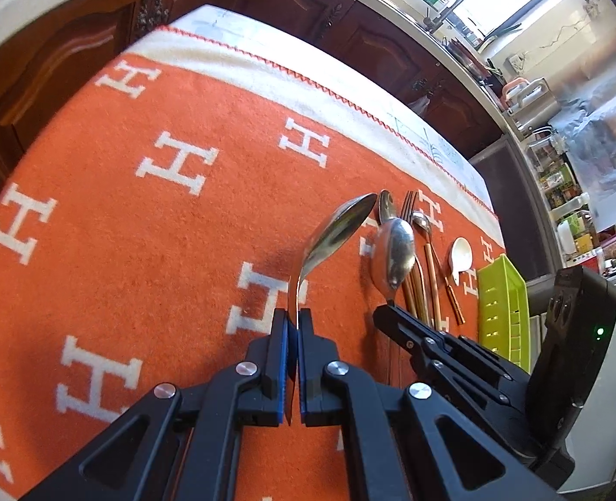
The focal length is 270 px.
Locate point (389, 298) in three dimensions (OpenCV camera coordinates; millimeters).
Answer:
(61, 36, 191)

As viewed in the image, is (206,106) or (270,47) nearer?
(206,106)

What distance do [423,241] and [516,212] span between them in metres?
0.748

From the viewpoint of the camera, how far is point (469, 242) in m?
0.340

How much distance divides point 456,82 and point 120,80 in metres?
0.969

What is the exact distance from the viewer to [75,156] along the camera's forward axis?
0.119 meters

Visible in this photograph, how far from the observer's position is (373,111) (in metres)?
0.329

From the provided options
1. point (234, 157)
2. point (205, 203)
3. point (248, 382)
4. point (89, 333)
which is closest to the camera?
point (248, 382)

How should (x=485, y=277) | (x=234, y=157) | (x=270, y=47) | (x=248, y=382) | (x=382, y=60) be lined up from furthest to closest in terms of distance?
1. (x=382, y=60)
2. (x=485, y=277)
3. (x=270, y=47)
4. (x=234, y=157)
5. (x=248, y=382)

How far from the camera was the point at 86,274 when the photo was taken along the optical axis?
0.357 feet

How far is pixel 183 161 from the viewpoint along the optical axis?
6.34 inches

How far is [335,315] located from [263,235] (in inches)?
2.90

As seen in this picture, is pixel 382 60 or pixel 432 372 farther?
pixel 382 60

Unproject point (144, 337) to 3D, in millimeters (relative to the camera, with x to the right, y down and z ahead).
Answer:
(-85, 47, 117)

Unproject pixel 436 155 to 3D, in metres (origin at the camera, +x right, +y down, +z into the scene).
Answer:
(0.214, -0.155, 0.389)

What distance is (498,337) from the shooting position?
251 millimetres

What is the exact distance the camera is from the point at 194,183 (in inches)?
6.30

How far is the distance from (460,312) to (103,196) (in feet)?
1.105

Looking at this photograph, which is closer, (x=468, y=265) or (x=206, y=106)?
(x=206, y=106)

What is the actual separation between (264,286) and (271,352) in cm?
8.3

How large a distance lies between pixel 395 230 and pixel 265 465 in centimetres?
18.5

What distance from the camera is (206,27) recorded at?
23.3 cm

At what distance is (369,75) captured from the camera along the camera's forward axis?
2.414 feet
